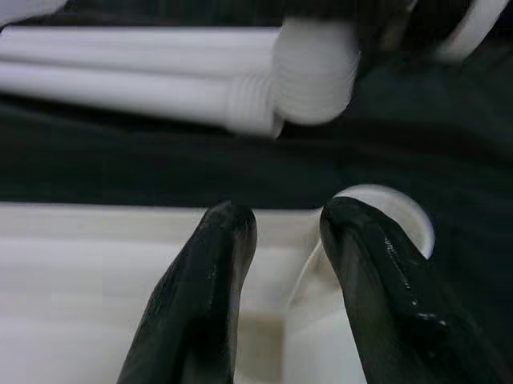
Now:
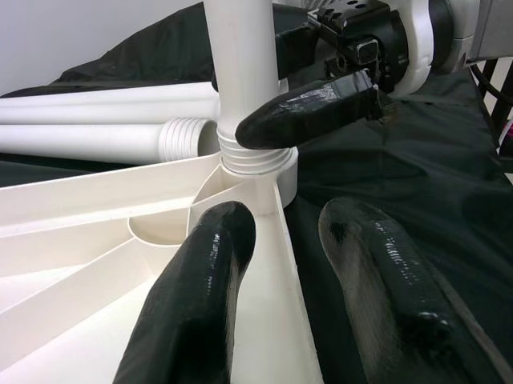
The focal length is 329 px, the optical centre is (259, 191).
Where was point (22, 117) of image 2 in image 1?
[43, 58]
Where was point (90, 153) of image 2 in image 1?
[146, 114]
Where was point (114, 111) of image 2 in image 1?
[160, 61]
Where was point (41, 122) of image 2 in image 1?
[69, 67]
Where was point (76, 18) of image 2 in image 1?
out of view
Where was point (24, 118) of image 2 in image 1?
[46, 60]
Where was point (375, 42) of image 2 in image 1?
out of view
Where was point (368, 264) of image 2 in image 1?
on the gripper
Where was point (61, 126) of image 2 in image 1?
[104, 79]
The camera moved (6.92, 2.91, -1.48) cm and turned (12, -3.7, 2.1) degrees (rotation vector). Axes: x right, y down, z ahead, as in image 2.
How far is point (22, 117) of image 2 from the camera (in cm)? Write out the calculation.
In image 1: (43, 58)
Lens distortion: small
Corrected for the turn = (43, 58) rotated by (-12, 3.7, -2.1) degrees = (80, 143)
Shift in x = 80 - 22 = 58 px
Pixels from centre = 80 - 259 = -179 px
Depth = (focal length · move right - pixels from centre · move ahead) / shift = (329 · 6.92 - (-179) · (-1.48)) / 58 = (2276.68 - 264.92) / 58 = 2011.76 / 58 = 34.7 cm
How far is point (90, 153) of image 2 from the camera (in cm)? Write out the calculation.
In image 1: (146, 114)
Lens distortion: small
Corrected for the turn = (146, 114) rotated by (-12, 3.7, -2.1) degrees = (170, 189)
Shift in x = 170 - 90 = 80 px
Pixels from centre = 170 - 259 = -89 px
Depth = (focal length · move right - pixels from centre · move ahead) / shift = (329 · 6.92 - (-89) · (-1.48)) / 80 = (2276.68 - 131.72) / 80 = 2144.96 / 80 = 26.8 cm
